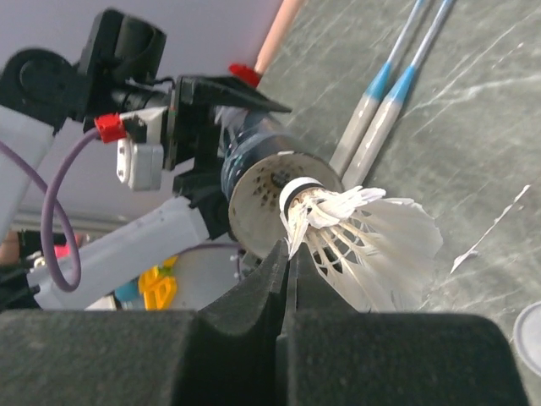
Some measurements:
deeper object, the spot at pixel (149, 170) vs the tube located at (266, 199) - The spot at pixel (149, 170).
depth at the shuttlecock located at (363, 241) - 0.150 m.
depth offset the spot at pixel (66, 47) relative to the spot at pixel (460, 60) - 0.197 m.
